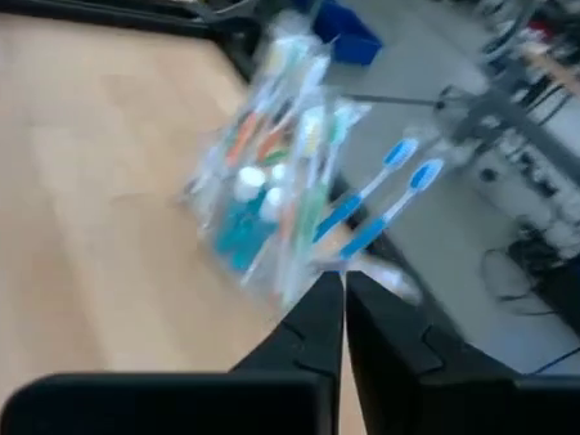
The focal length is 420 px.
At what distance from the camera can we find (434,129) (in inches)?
118.85

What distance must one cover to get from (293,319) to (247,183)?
27.8 cm

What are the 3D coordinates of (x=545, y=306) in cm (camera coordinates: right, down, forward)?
(132.7, 46.3, 211.2)

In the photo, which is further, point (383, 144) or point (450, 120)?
point (450, 120)

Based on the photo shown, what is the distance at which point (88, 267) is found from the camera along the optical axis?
0.343 meters

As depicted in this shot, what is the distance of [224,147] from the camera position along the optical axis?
396mm

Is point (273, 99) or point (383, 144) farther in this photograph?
point (383, 144)

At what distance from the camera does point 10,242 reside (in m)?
0.329

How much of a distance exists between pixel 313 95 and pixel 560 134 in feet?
8.565

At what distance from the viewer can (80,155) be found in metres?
0.414

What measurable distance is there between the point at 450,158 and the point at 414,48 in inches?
70.03

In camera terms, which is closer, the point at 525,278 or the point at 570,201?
the point at 525,278

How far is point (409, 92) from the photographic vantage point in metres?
3.270

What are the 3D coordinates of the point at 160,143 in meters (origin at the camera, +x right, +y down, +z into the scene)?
(-0.146, -0.083, 0.473)

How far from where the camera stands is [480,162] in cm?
293.3

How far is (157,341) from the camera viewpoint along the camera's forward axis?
0.326 metres

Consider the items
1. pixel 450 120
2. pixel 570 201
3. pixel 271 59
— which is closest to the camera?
pixel 271 59

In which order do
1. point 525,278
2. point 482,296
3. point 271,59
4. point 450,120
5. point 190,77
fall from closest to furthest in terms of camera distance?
point 271,59 < point 190,77 < point 482,296 < point 525,278 < point 450,120

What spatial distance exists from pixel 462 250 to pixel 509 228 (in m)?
0.593

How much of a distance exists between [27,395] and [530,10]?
3.737 metres

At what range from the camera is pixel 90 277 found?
33.8cm

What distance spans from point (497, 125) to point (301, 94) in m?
2.763

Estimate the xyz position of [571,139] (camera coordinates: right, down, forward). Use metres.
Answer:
(1.664, -0.460, 2.399)
